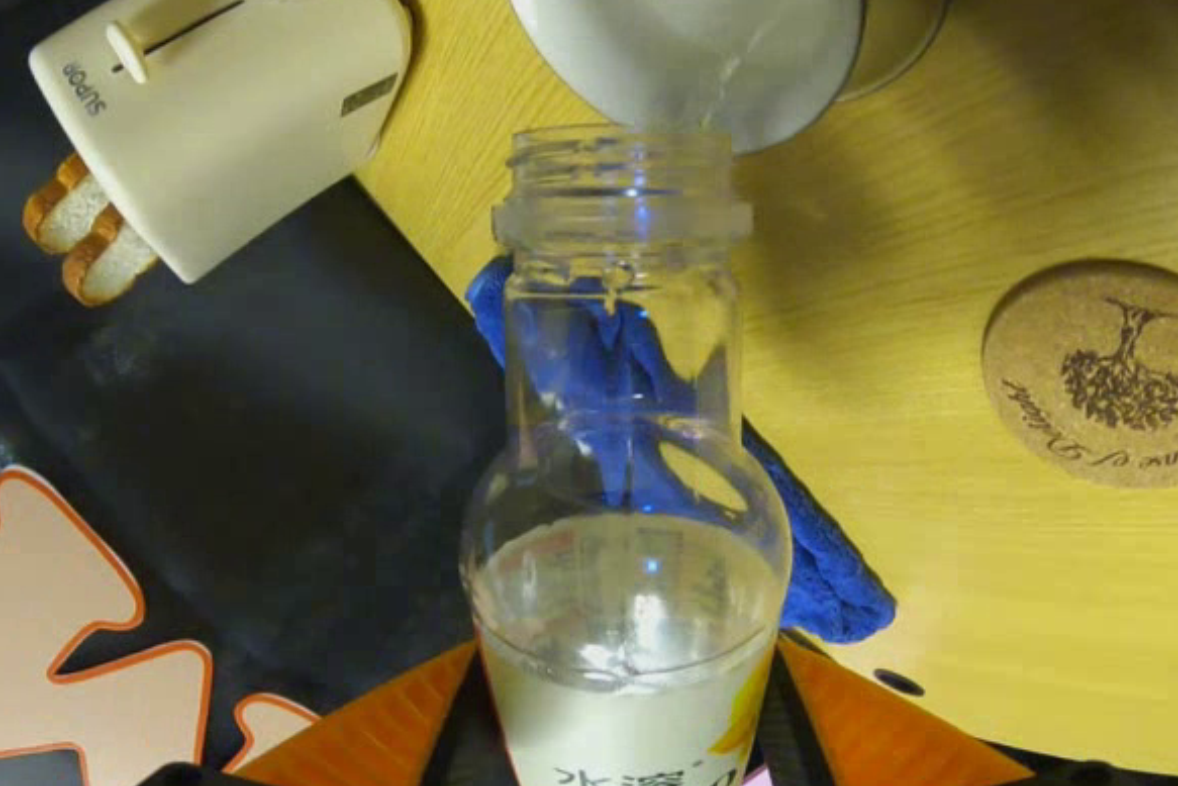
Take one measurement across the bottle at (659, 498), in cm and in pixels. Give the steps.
Physical span ≈ 5.1 cm
Endpoints: (471, 498), (778, 498)
Span in pixels = 778 − 471 = 307 px
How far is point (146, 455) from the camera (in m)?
0.357
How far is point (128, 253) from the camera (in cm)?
26.0
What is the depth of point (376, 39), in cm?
23.3
